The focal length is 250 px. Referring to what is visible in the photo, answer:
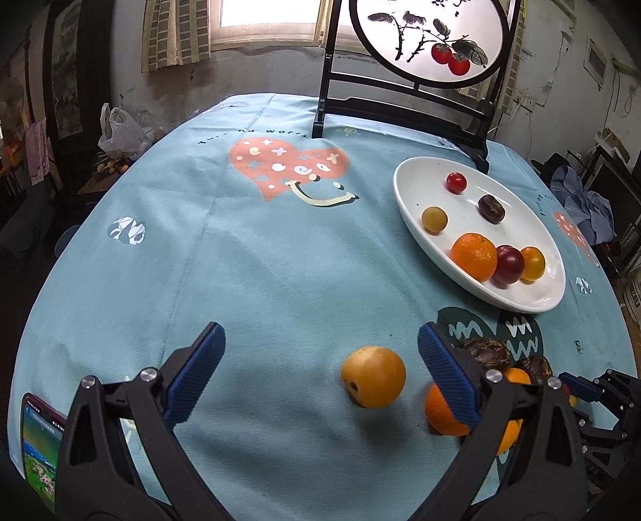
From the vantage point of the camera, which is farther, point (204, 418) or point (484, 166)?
point (484, 166)

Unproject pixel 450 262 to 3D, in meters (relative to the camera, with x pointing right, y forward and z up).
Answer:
(0.100, 0.172, -0.006)

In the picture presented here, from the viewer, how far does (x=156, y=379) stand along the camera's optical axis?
0.061 metres

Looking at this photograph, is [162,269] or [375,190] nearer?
[162,269]

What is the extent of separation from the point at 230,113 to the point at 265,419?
1.640 ft

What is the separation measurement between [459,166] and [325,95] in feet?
0.840

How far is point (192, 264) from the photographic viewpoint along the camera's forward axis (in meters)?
0.181

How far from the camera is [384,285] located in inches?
7.59

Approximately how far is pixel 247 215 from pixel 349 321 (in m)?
0.135

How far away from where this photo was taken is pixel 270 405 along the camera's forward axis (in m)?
0.126

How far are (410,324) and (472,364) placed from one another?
0.101m

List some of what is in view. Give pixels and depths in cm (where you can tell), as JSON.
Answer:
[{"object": "yellow-orange fruit", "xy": [373, 377], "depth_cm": 11.9}, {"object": "phone", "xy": [38, 445]}]

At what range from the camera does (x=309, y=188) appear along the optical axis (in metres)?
0.262

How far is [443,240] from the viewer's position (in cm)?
23.4

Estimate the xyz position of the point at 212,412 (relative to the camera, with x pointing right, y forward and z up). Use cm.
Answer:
(-6.6, 11.6, -9.7)

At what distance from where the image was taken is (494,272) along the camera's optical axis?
0.190 m

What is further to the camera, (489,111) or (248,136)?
(489,111)

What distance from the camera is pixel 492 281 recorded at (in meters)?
0.201
